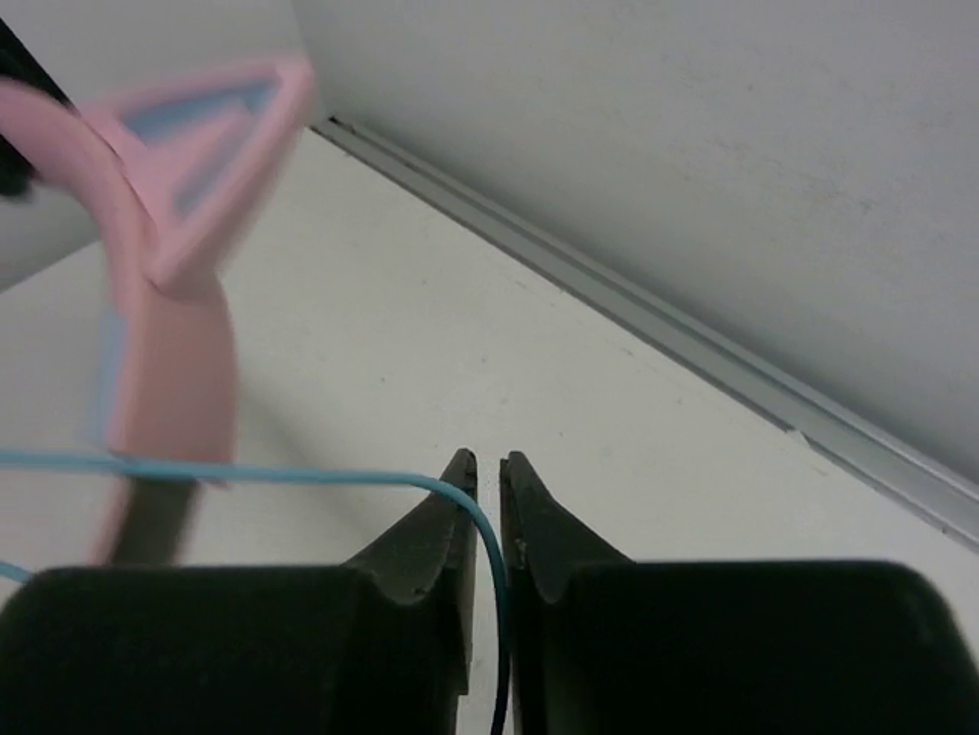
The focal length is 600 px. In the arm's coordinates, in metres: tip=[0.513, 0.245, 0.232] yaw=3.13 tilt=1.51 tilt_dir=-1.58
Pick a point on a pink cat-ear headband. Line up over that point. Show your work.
Pink cat-ear headband: at (172, 164)
Going straight down, the gripper lands at: (526, 679)
Gap right in the picture ≈ -0.054 m
Gap up in the picture ≈ 0.027 m
Picture right, in the arm's axes = (cos(yaw), sin(yaw)) = (cos(3.13), sin(3.13)) = (-1.000, 0.012)
Picture up, in the arm's axes = (-sin(yaw), cos(yaw)) = (-0.012, -1.000)
Move = gap right * picture right + gap up * picture up = -0.054 * (-1.000, 0.012) + 0.027 * (-0.012, -1.000) = (0.054, -0.028) m
Target = tip + move = (0.513, 0.245) + (0.054, -0.028) = (0.567, 0.217) m
Length of the move = sqrt(0.054^2 + (-0.028)^2) = 0.061 m
Lined up to begin with (within 0.02 m)? 0.061 >= 0.02, so no
